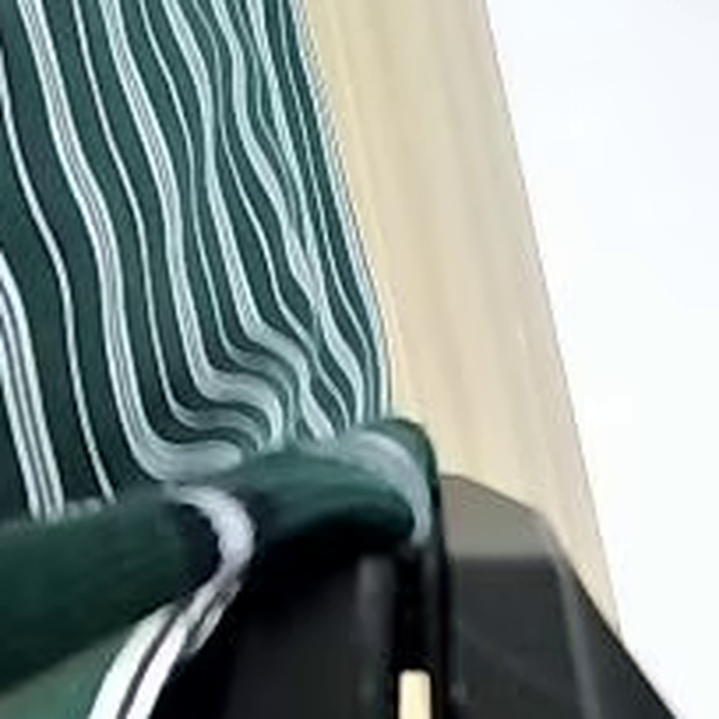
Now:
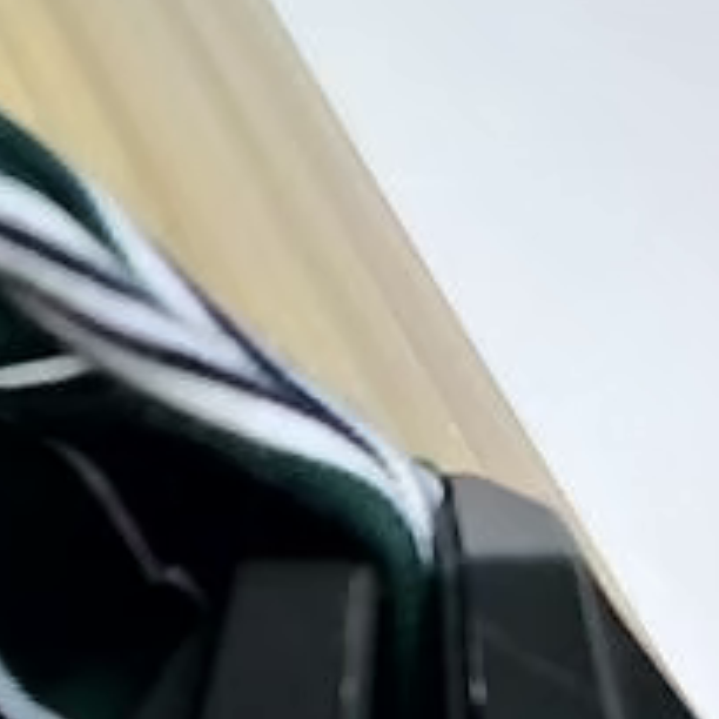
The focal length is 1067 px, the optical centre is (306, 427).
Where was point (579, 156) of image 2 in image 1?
[714, 119]
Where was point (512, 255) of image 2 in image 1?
[620, 191]
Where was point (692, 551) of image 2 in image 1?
[687, 506]
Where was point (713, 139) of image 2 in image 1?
out of view
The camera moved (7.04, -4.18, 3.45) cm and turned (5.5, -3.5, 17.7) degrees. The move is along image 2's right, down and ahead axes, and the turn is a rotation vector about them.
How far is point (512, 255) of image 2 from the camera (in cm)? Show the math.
Match in image 1: (620, 191)
Lens distortion: small
Corrected for the turn = (620, 191) rotated by (-5.5, 3.5, -17.7) degrees = (612, 198)
Shift in x = 612 - 512 = 100 px
Pixels from centre = 612 - 306 = 306 px
Depth = (focal length × move right - pixels from centre × move ahead) / shift = (1067 × 7.04 - 306 × 3.45) / 100 = (7511.68 - 1055.7) / 100 = 6455.98 / 100 = 64.6 cm
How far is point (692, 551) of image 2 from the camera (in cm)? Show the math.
Match in image 1: (687, 506)
Lens distortion: small
Corrected for the turn = (687, 506) rotated by (-5.5, 3.5, -17.7) degrees = (786, 477)
Shift in x = 786 - 692 = 94 px
Pixels from centre = 786 - 306 = 480 px
Depth = (focal length × move right - pixels from centre × move ahead) / shift = (1067 × 7.04 - 480 × 3.45) / 94 = (7511.68 - 1656) / 94 = 5855.68 / 94 = 62.3 cm
